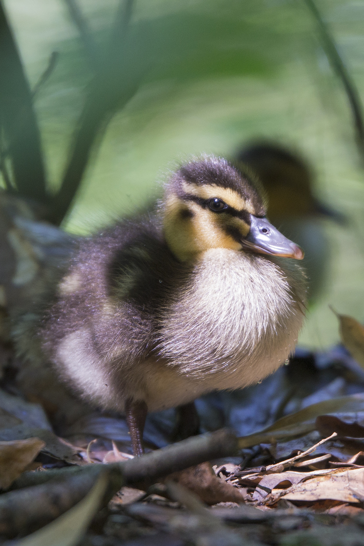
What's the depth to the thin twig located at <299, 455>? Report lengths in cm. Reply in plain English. It's about 23.4 centimetres away.
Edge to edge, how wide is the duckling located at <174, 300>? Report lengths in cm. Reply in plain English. About 6.6 centimetres across.
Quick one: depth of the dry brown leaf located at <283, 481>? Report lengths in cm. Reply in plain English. It's 22.2 centimetres away.
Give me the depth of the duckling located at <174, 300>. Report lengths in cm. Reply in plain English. I'd estimate 24.3 centimetres.
